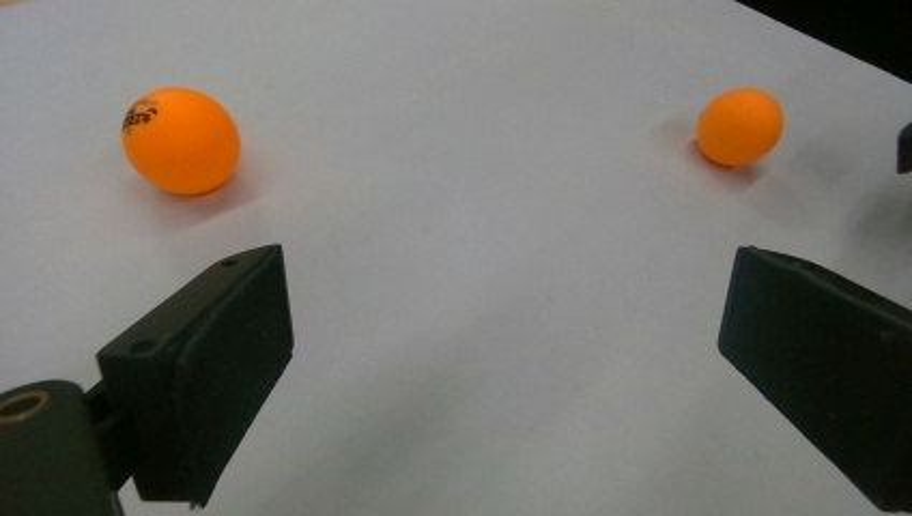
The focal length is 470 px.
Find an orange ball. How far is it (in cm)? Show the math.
Position in the image: (179, 134)
Endpoints: (145, 177), (218, 104)
Span in pixels = √((218 − 145)² + (177 − 104)²) = 103 px
Physical span ≈ 3.8 cm
Distance = focal length × physical span ÷ span in pixels = 470 × 3.8 ÷ 103 = 17.3 cm
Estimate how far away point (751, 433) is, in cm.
16.6
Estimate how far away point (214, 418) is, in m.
0.068
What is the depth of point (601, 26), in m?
0.338
